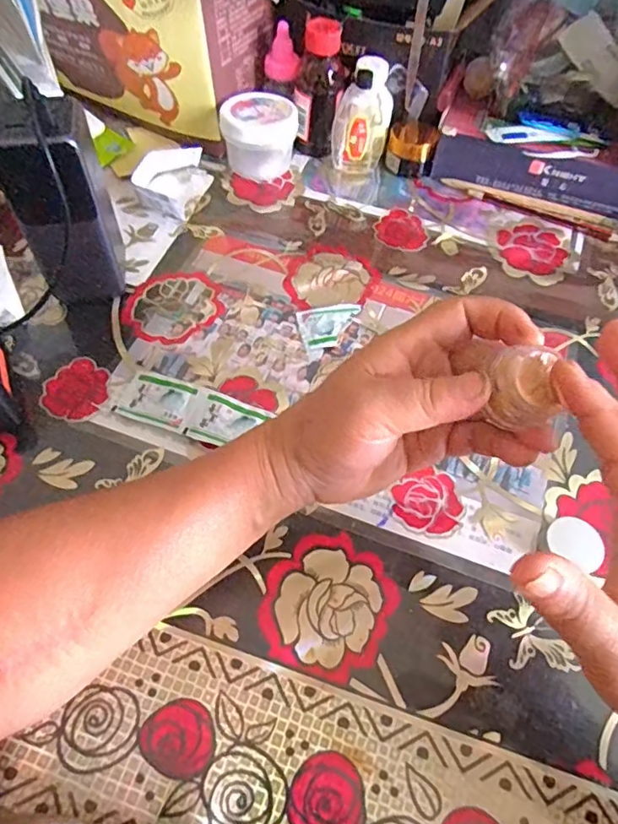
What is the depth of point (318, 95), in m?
0.480
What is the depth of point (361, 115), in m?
0.481
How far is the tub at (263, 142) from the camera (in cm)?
50.7
